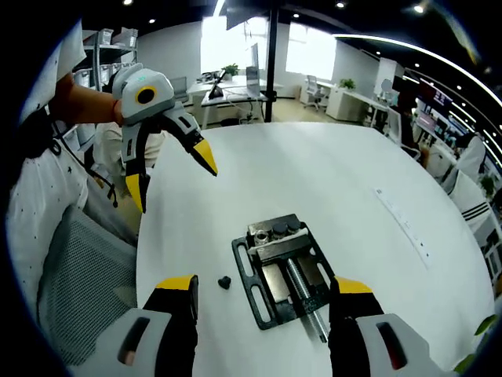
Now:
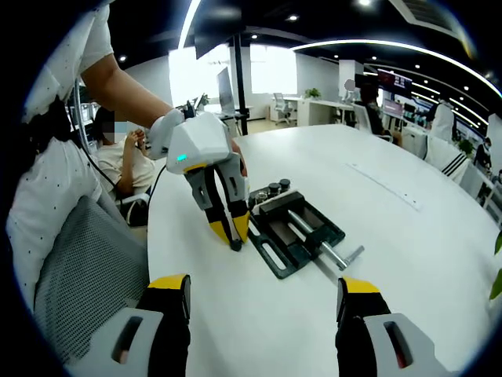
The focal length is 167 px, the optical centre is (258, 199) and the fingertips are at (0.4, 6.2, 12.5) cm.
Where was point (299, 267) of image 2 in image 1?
[283, 322]
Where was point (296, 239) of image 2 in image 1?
[288, 297]
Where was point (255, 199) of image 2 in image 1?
[254, 237]
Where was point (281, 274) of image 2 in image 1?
[264, 326]
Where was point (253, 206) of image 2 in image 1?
[250, 246]
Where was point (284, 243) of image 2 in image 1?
[273, 299]
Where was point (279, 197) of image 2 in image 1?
[282, 241]
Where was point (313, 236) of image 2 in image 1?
[305, 303]
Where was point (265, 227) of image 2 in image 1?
[259, 271]
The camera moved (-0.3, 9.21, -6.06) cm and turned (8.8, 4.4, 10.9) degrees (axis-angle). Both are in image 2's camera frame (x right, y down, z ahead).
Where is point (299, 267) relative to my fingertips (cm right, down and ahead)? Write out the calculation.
Same point in image 1: (283, 322)
Lens distortion: too large to triangulate
Estimated depth ≈ 21.6 cm
Right of the camera ≈ 5.7 cm
Down from the camera ≈ 9.6 cm
From the fingertips = (right, down, depth) - fingertips = (5.7, 9.6, 21.6) - (0.4, 6.2, 12.5) = (5.3, 3.4, 9.1) cm
Would closing now pinch that exact spot? no
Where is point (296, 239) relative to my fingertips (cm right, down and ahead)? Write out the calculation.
Same point in image 1: (288, 297)
Lens distortion: too large to triangulate
Estimated depth ≈ 23.8 cm
Right of the camera ≈ 5.6 cm
Down from the camera ≈ 6.0 cm
From the fingertips = (right, down, depth) - fingertips = (5.6, 6.0, 23.8) - (0.4, 6.2, 12.5) = (5.2, -0.2, 11.3) cm
Would closing now pinch that exact spot? no
